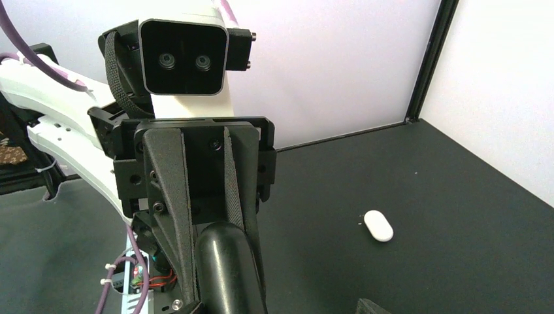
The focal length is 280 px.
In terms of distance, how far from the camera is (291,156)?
2.389ft

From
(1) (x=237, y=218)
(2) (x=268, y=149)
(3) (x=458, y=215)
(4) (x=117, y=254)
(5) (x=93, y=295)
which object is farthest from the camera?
(3) (x=458, y=215)

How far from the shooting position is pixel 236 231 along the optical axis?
0.127 meters

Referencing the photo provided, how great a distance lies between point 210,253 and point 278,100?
63.2cm

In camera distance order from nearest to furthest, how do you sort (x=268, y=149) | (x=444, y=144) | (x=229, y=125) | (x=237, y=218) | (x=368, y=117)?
(x=237, y=218), (x=229, y=125), (x=268, y=149), (x=444, y=144), (x=368, y=117)

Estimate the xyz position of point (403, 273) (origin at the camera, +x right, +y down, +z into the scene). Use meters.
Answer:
(0.219, 0.195, 0.476)

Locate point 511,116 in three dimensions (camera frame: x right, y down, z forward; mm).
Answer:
(539, -95, 635)

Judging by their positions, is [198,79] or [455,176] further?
[455,176]

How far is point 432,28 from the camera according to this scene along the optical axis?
0.761 meters

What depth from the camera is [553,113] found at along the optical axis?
0.560m

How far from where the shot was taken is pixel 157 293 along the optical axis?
443 millimetres

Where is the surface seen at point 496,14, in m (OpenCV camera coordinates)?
(0.497, -0.321, 0.625)

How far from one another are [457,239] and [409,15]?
0.549 m

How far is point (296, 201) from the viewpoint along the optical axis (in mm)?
605

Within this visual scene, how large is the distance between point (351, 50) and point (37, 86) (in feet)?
2.096

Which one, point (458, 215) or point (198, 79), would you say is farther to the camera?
point (458, 215)

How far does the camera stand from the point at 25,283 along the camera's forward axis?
46.5 cm

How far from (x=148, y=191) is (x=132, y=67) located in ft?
0.350

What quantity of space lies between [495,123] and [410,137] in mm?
192

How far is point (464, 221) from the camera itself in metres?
0.559

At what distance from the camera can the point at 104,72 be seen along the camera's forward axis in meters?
0.570

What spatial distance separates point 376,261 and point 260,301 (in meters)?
0.438
